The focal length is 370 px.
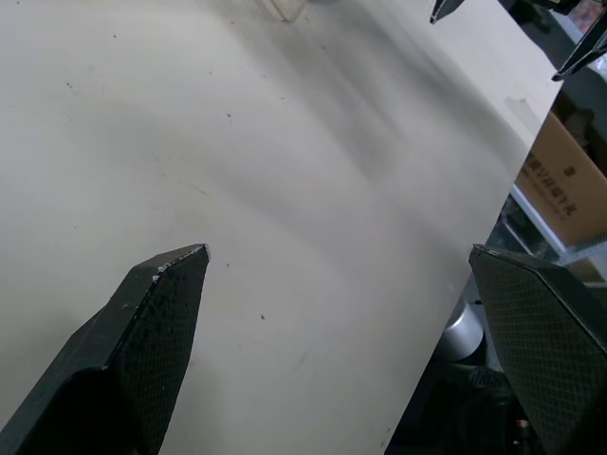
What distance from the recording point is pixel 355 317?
0.15 meters

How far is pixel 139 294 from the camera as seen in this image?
67 millimetres

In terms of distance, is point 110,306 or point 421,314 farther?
point 421,314

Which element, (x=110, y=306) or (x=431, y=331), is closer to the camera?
(x=110, y=306)

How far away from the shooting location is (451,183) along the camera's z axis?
9.48 inches

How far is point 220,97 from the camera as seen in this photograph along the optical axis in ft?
0.54

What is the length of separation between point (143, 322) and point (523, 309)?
0.234 feet

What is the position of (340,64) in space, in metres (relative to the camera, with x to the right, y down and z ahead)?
(0.022, -0.101, 0.230)

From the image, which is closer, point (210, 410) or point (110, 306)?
point (110, 306)

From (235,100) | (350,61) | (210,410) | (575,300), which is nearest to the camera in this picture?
(575,300)

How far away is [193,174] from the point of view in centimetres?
13.9

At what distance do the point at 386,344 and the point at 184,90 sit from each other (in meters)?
0.13

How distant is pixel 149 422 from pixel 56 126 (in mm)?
100

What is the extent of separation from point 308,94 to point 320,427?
0.516ft

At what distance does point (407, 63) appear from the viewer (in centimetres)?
28.3

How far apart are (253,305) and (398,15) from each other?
0.30 m

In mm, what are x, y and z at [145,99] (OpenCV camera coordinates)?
(-61, -50, 142)

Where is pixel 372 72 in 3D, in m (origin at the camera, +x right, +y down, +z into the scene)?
(0.044, -0.104, 0.247)

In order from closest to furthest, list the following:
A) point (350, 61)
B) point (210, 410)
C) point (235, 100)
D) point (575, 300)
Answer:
point (575, 300), point (210, 410), point (235, 100), point (350, 61)

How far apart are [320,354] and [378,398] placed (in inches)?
1.16

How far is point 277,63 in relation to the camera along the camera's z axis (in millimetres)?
196

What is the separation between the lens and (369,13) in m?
0.28

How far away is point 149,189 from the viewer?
0.13 meters
